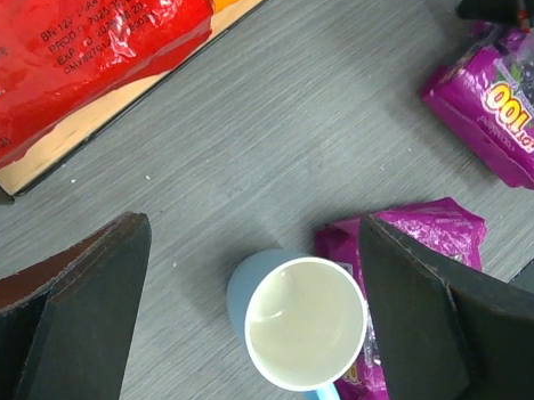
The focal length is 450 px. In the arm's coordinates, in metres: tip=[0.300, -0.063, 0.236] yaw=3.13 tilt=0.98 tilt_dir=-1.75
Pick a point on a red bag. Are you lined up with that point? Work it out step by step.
Red bag: pixel (29, 19)
Going straight down, the gripper lands at: (187, 212)
Error right in the picture ≈ -0.071 m
Error up in the picture ≈ 0.063 m
Picture right, in the arm's axes = (cos(yaw), sin(yaw)) = (cos(3.13), sin(3.13)) = (-1.000, 0.012)
Picture up, in the arm's axes = (-sin(yaw), cos(yaw)) = (-0.012, -1.000)
Move = error right × picture right + error up × picture up = -0.071 × (-1.000, 0.012) + 0.063 × (-0.012, -1.000) = (0.070, -0.064) m
New position = tip + move = (0.300, -0.063) + (0.070, -0.064) = (0.370, -0.127) m
Length of the move = √(0.070² + (-0.064)²) = 0.095 m
Lined up (within 0.02 m)? 0.095 ≥ 0.02, so no
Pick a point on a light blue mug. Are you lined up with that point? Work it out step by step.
Light blue mug: pixel (298, 313)
Going straight down, the gripper lands at: (187, 212)
Error right in the picture ≈ 0.088 m
Error up in the picture ≈ -0.081 m
Picture right, in the arm's axes = (cos(yaw), sin(yaw)) = (cos(3.13), sin(3.13)) = (-1.000, 0.012)
Picture up, in the arm's axes = (-sin(yaw), cos(yaw)) = (-0.012, -1.000)
Move = error right × picture right + error up × picture up = 0.088 × (-1.000, 0.012) + (-0.081) × (-0.012, -1.000) = (-0.087, 0.082) m
New position = tip + move = (0.300, -0.063) + (-0.087, 0.082) = (0.213, 0.019) m
Length of the move = √((-0.087)² + 0.082²) = 0.120 m
Lined up (within 0.02 m)? 0.120 ≥ 0.02, so no
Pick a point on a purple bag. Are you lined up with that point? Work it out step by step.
Purple bag: pixel (524, 96)
Going straight down, the gripper lands at: (187, 212)
Error right in the picture ≈ 0.284 m
Error up in the picture ≈ 0.101 m
Picture right, in the arm's axes = (cos(yaw), sin(yaw)) = (cos(3.13), sin(3.13)) = (-1.000, 0.012)
Picture up, in the arm's axes = (-sin(yaw), cos(yaw)) = (-0.012, -1.000)
Move = error right × picture right + error up × picture up = 0.284 × (-1.000, 0.012) + 0.101 × (-0.012, -1.000) = (-0.285, -0.098) m
New position = tip + move = (0.300, -0.063) + (-0.285, -0.098) = (0.015, -0.161) m
Length of the move = √((-0.285)² + (-0.098)²) = 0.301 m
Lined up (within 0.02 m)? 0.301 ≥ 0.02, so no
